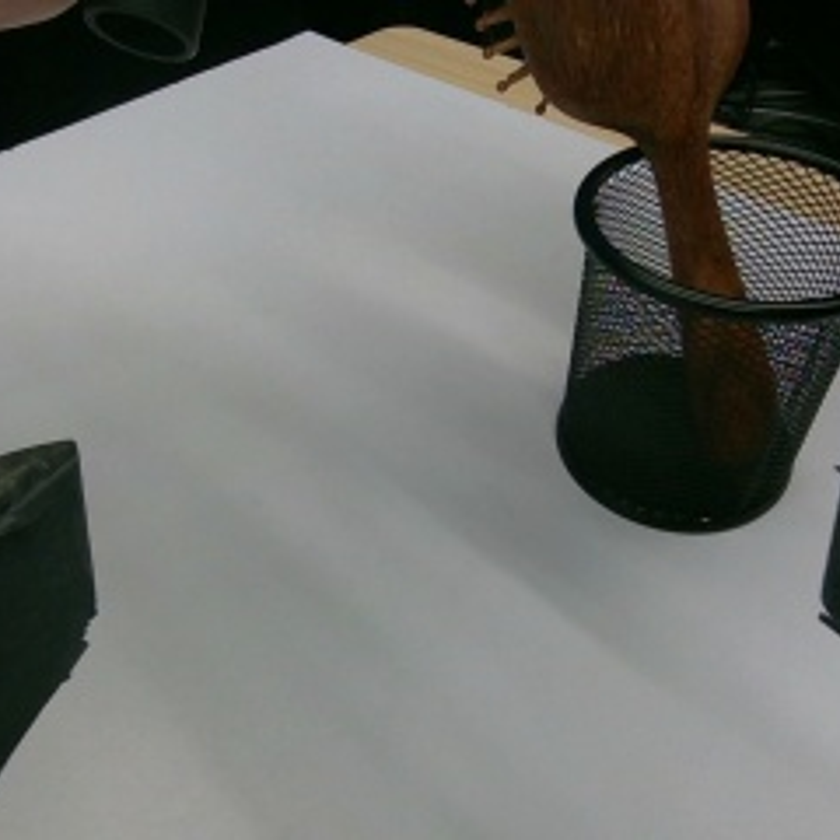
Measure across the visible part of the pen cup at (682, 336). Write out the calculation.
Real size ≈ 12.4 cm
Edge pixels: (592, 494), (790, 152)
Apparent size = sqrt((790 - 592)^2 + (494 - 152)^2) = 395 px
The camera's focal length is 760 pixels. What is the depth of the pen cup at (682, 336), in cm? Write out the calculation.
Distance from the camera = focal length * real size / apparent size = 760 * 12.4 / 395 = 23.9 cm
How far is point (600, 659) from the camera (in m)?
0.225
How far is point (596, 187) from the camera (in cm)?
22.5
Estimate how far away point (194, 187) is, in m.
0.432
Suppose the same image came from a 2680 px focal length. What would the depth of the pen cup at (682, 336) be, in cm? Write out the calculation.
Distance from the camera = focal length * real size / apparent size = 2680 * 12.4 / 395 = 84.1 cm
